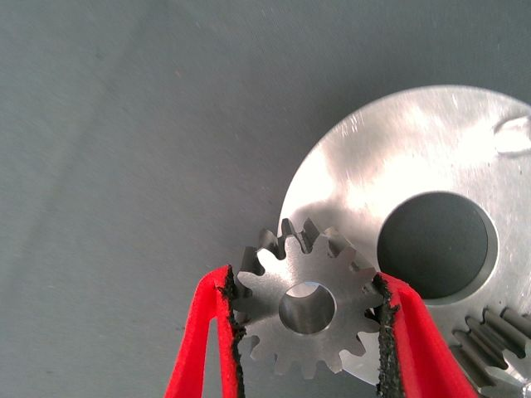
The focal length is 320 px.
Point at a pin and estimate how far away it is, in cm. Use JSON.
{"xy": [514, 137], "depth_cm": 11.7}
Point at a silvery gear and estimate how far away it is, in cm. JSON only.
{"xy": [274, 319], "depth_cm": 8.5}
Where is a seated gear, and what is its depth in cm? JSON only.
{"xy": [489, 340], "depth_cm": 12.4}
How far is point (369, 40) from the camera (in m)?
0.138
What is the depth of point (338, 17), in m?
0.138
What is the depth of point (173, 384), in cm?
6.1
